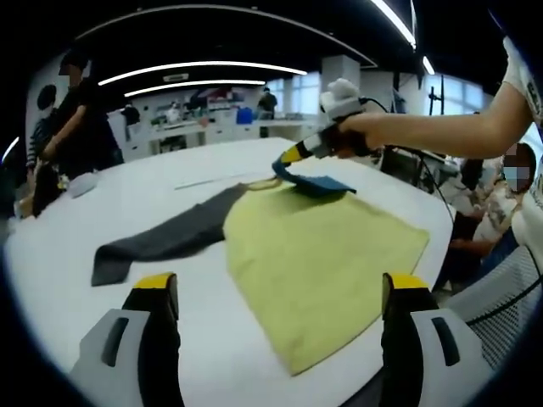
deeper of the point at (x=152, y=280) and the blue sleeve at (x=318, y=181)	blue sleeve at (x=318, y=181)
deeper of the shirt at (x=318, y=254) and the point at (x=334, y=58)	point at (x=334, y=58)
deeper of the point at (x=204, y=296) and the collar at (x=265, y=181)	collar at (x=265, y=181)
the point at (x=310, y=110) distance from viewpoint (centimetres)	453.9
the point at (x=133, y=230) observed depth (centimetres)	28.5
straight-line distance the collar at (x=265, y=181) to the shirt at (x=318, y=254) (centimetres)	29.4
